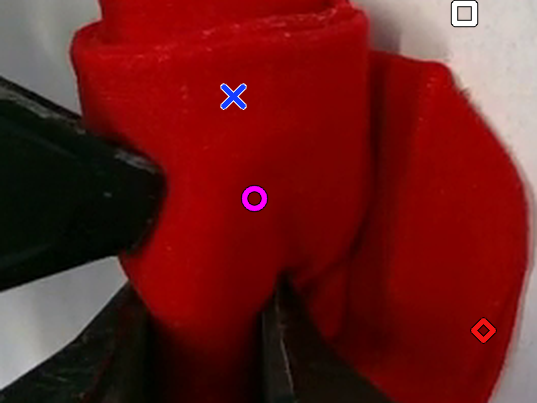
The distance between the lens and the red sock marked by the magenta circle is 11.8 centimetres.
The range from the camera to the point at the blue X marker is 11.1 centimetres.
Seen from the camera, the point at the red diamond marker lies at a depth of 13.3 centimetres.
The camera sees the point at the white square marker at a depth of 11.7 centimetres.
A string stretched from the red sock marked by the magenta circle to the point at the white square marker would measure 4.1 centimetres.
